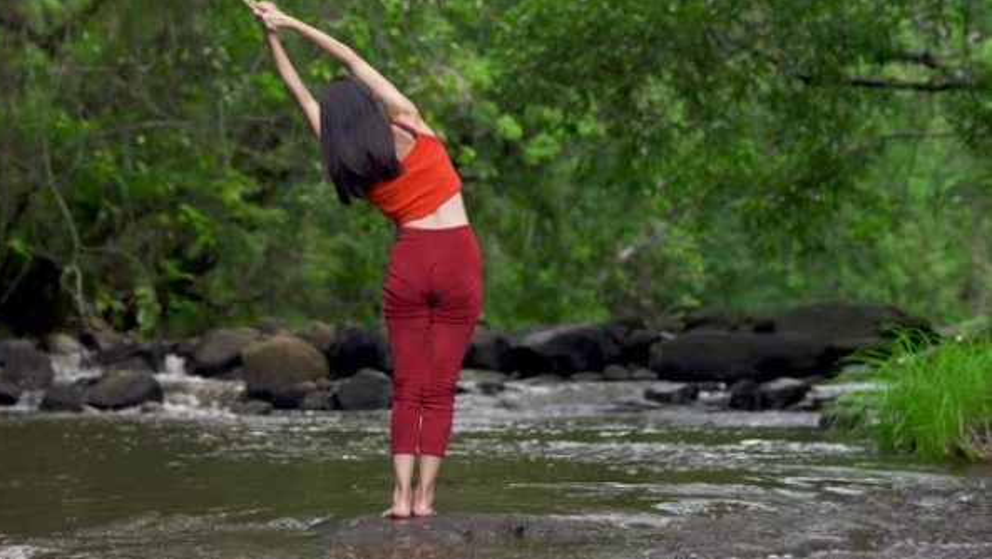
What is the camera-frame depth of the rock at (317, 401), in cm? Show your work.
Opposite edges: (300, 401), (334, 401)
Physical size parallel to the image plane ≈ 32.7 cm
Size in the image = 334 − 300 = 34 px
Focal length ≈ 1820 px
Distance = focal length × physical size / size in the image = 1820 × 32.7 / 34 = 1750.4 cm
